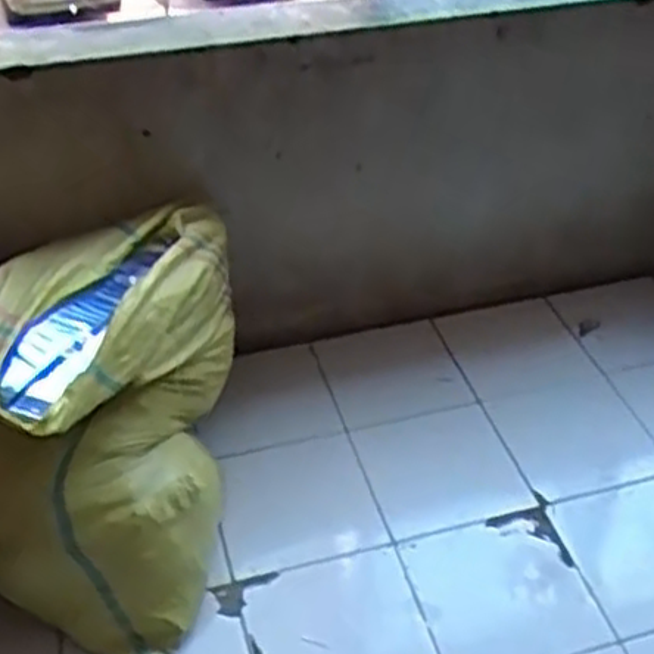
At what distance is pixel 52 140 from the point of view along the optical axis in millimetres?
1785

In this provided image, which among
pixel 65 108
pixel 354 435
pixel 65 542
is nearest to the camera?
pixel 65 542

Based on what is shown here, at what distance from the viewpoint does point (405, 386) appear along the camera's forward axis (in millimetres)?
2015

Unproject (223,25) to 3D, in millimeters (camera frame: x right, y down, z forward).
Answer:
(-177, -513, 1589)

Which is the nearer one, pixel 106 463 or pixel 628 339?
pixel 106 463

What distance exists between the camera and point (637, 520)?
1.80 metres

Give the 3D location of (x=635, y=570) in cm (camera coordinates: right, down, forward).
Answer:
(57.5, 45.3, 177.1)

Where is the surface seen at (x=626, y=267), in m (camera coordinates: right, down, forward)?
(0.690, -0.137, 2.157)

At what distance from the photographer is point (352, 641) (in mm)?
1573

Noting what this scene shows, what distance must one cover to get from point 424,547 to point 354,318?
53.1 centimetres

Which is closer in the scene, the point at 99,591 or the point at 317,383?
the point at 99,591

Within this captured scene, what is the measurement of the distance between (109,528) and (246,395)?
2.049 feet

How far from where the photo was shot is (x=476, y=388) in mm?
2017

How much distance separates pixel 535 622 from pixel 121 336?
84.9 cm

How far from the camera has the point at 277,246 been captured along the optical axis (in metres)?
1.89

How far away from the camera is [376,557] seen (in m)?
1.68

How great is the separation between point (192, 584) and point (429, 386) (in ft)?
2.28

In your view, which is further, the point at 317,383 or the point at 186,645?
the point at 317,383

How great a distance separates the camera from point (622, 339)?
6.976ft

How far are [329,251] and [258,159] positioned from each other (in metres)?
0.24

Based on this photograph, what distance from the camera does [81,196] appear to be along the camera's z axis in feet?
6.02

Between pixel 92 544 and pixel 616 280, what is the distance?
4.425ft

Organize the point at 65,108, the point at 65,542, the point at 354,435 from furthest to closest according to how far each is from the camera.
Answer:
1. the point at 354,435
2. the point at 65,108
3. the point at 65,542
